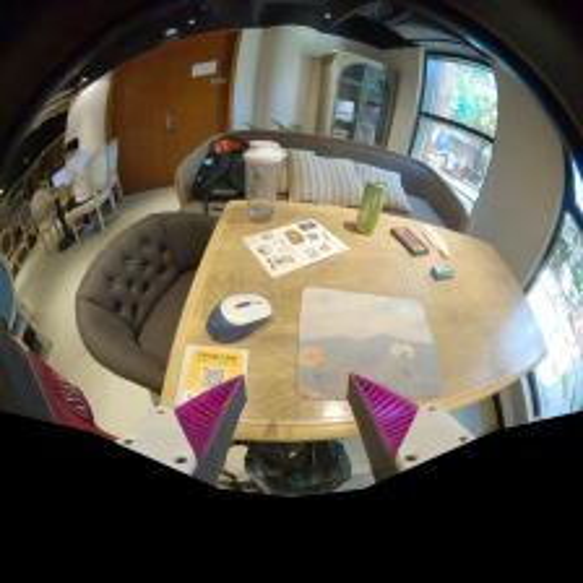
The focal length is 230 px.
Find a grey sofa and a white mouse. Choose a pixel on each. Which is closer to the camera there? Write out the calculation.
Grey sofa: pixel (136, 282), depth ≈ 62.8 cm
White mouse: pixel (245, 308), depth ≈ 35.5 cm
Compare the depths: 35.5 < 62.8
Answer: white mouse
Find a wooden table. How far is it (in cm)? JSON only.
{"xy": [391, 274], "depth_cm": 49.1}
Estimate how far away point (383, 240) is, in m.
0.588
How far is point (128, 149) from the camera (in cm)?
209.9
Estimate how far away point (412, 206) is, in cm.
128.4
